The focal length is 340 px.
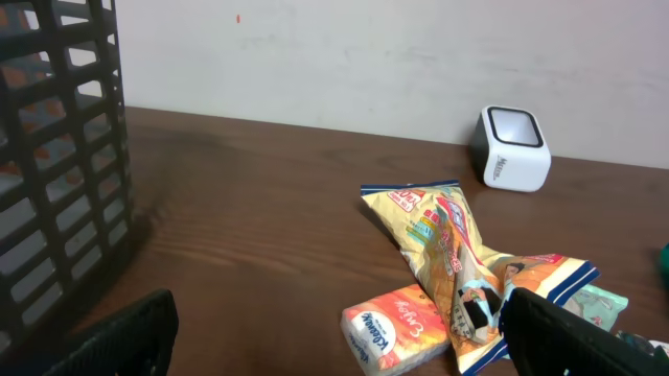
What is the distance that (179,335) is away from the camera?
0.25m

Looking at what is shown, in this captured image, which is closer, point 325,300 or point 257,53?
point 325,300

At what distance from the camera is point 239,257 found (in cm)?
32.8

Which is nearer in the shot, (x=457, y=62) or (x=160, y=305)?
(x=160, y=305)

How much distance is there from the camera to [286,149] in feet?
1.74

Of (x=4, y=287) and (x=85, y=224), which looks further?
(x=85, y=224)

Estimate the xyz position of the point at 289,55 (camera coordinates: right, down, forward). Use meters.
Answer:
(-0.078, -0.217, 0.554)

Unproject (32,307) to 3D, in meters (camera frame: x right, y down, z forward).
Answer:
(-0.179, 0.070, 0.198)

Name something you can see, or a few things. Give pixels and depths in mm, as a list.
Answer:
- tissue pack (402, 326): 242 mm
- scanner (513, 148): 461 mm

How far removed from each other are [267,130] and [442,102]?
0.993ft

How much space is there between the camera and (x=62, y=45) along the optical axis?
0.18 meters

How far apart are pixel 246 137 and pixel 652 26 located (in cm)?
63.2

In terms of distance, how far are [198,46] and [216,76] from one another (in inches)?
2.13

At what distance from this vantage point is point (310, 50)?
547 millimetres

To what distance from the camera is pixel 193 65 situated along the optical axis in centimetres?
57.3

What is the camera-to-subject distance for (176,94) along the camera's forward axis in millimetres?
602

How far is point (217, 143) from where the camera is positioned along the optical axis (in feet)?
1.72

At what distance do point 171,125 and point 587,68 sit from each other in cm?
67.6
